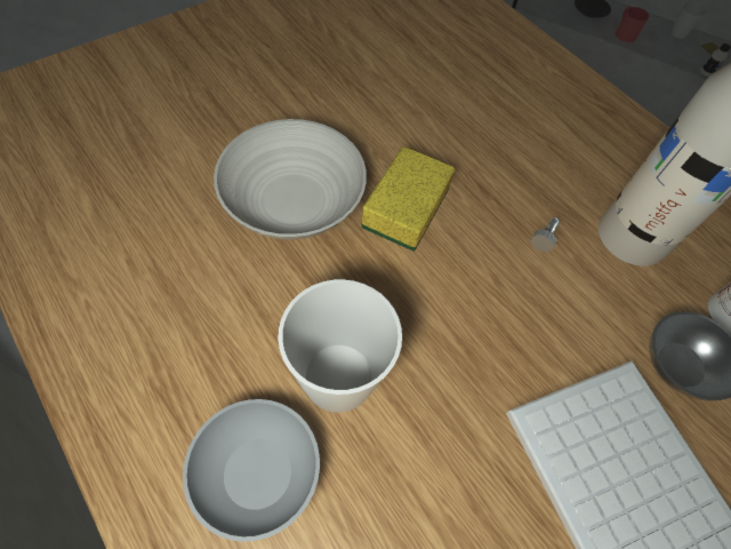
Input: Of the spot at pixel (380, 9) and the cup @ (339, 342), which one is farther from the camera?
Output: That would be the spot at pixel (380, 9).
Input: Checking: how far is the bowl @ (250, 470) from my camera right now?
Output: Somewhere near 42 centimetres.
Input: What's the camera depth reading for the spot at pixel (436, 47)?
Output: The depth is 70 centimetres.
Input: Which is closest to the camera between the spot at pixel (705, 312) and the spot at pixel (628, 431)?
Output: The spot at pixel (628, 431) is closer.
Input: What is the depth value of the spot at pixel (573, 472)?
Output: I'd estimate 42 centimetres.
